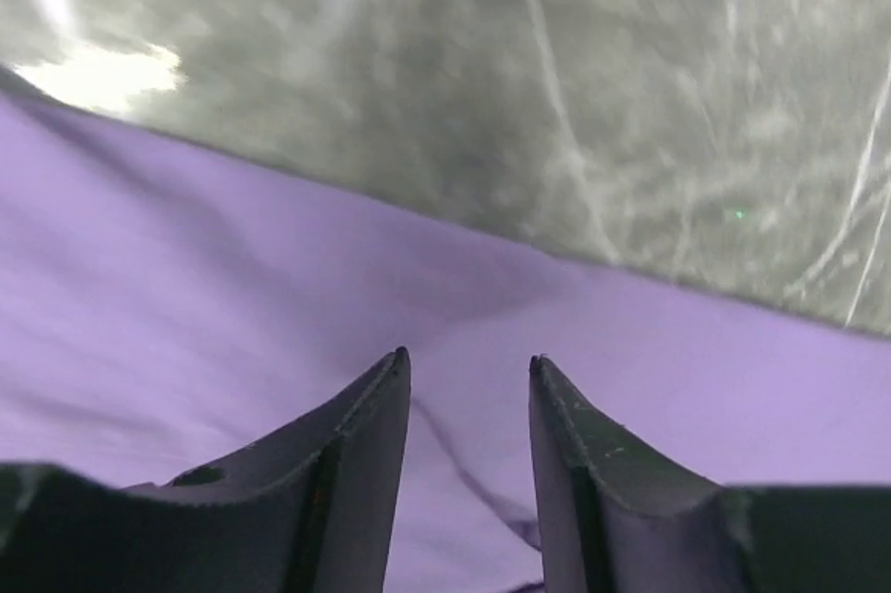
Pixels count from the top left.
Q: How far are you from the lavender cloth near (193, 292)? Measure from the fingertips. Round it.
A: 8 centimetres
